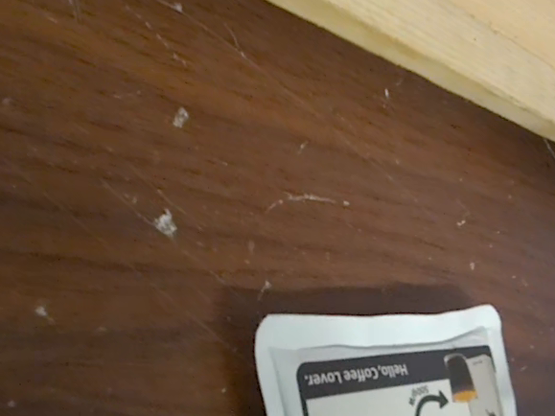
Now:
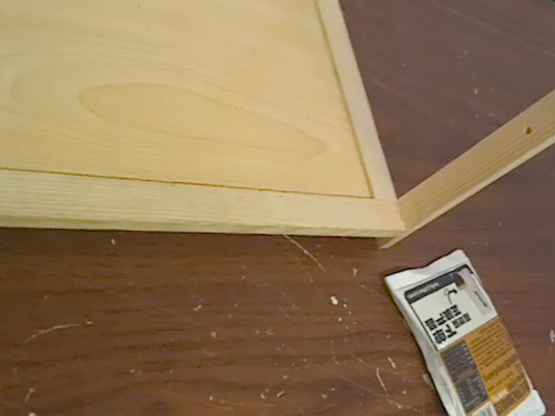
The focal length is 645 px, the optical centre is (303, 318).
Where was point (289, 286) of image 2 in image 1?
[549, 225]
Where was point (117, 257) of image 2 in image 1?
[388, 118]
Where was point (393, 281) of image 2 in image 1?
out of view
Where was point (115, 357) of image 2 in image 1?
[368, 264]
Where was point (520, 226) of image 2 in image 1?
out of view
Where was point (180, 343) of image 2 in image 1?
[437, 267]
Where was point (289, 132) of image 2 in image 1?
out of view
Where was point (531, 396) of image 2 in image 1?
out of view
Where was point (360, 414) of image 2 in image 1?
out of view
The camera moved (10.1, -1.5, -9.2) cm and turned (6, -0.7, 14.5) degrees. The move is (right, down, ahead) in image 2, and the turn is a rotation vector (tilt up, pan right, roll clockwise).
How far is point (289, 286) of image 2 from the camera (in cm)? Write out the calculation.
In image 1: (549, 225)
Lens distortion: small, but non-square pixels can throw off triangulation
Estimated depth ≈ 35.1 cm
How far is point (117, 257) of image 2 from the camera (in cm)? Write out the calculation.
In image 1: (388, 118)
Lens distortion: small, but non-square pixels can throw off triangulation
Estimated depth ≈ 29.3 cm
